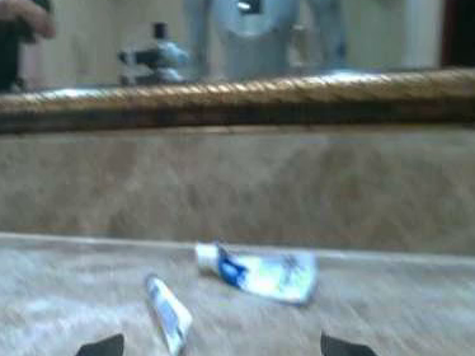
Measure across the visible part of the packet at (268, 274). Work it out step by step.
True size ≈ 12.5 cm
Edges: (200, 269), (315, 279)
Apparent size = √((315 - 200)² + (279 - 269)²) = 115 px
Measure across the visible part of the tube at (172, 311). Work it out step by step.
True size ≈ 2.8 cm
Edges: (156, 319), (185, 306)
Apparent size = √((185 - 156)² + (319 - 306)²) = 32 px
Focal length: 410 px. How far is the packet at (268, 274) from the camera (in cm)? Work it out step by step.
Depth = focal length · true size / apparent size = 410 · 12.5 / 115 = 44.6 cm
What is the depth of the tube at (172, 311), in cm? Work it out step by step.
Depth = focal length · true size / apparent size = 410 · 2.8 / 32 = 35.9 cm
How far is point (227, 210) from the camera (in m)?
0.52
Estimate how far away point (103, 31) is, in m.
2.76
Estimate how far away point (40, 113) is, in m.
0.57
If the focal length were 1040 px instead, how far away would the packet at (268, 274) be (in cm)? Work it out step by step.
Depth = focal length · true size / apparent size = 1040 · 12.5 / 115 = 113.0 cm
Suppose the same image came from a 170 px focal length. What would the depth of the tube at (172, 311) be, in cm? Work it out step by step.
Depth = focal length · true size / apparent size = 170 · 2.8 / 32 = 14.9 cm
